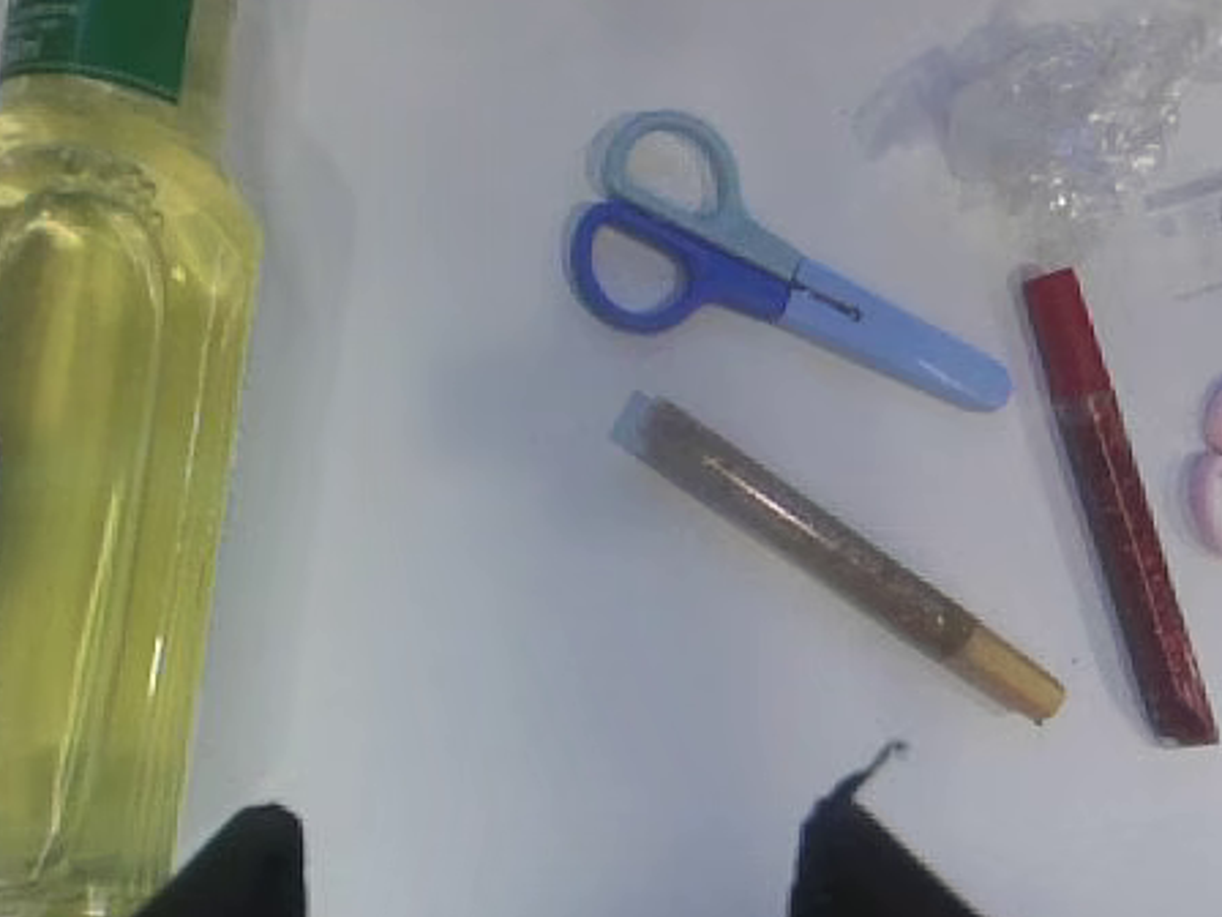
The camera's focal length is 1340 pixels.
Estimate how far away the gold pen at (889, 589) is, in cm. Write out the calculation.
Real size ≈ 13.4 cm
Opposite edges: (626, 412), (1060, 705)
Size in pixels = √((1060 - 626)² + (705 - 412)²) = 524 px
Distance from the camera = focal length · real size / size in pixels = 1340 · 13.4 / 524 = 34.3 cm
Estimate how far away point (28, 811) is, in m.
0.222
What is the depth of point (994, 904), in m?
0.343
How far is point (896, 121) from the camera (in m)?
0.348
